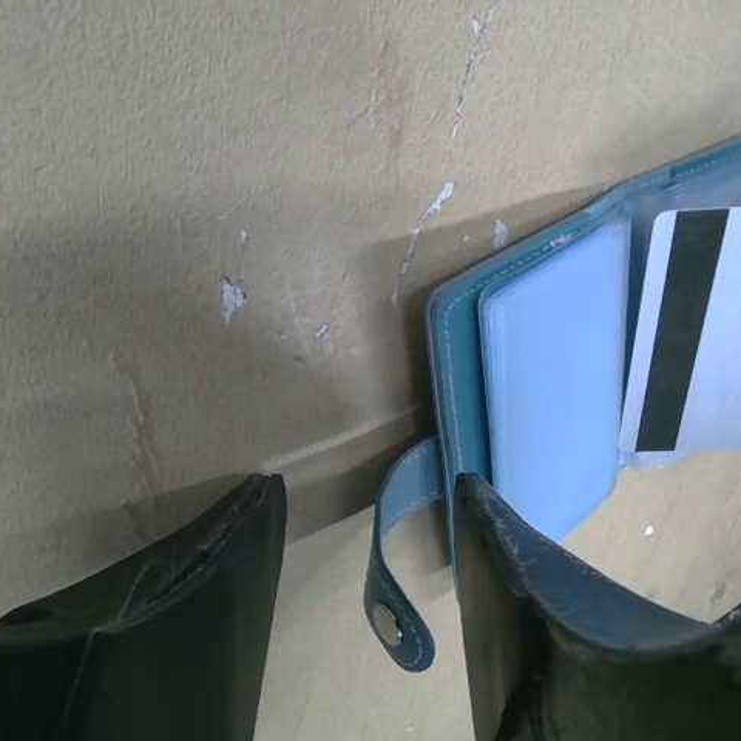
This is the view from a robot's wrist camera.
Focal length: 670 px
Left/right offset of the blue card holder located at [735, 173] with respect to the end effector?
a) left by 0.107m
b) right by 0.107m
b) right by 0.107m
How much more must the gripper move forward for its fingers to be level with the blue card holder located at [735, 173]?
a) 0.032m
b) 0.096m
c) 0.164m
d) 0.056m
b) 0.096m
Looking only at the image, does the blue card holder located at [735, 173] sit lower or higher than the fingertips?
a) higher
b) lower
a) higher
